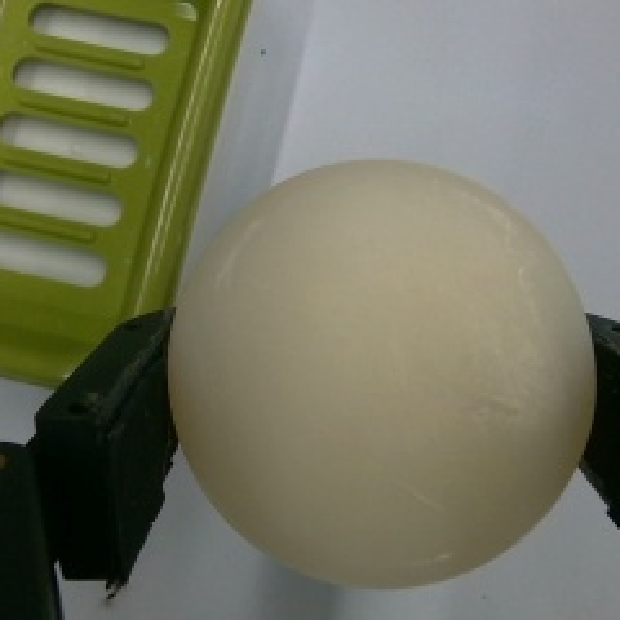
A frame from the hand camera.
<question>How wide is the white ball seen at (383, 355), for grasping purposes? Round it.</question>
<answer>6 cm</answer>
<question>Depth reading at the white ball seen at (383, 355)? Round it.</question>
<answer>8 cm</answer>
